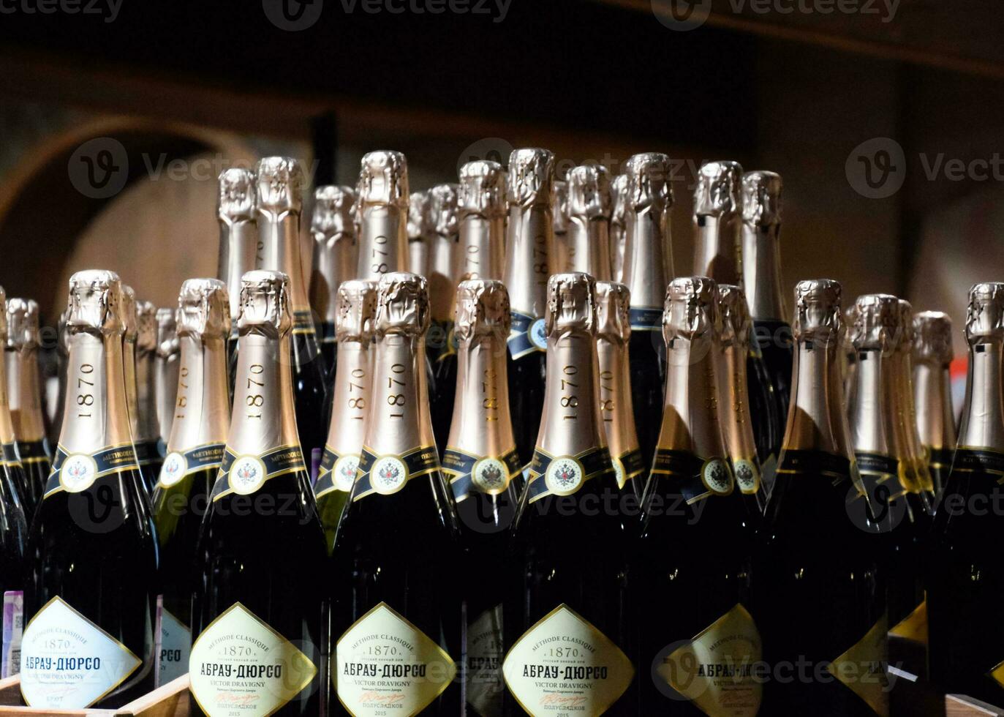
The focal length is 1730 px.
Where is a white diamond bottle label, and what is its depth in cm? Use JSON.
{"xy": [245, 666], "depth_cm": 111.2}
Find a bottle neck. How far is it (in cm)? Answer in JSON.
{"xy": [616, 396], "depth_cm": 120.8}
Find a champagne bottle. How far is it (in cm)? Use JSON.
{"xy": [389, 519], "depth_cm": 118.1}
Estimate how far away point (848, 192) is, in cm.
180.1
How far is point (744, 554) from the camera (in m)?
1.197
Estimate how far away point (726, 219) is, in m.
1.316
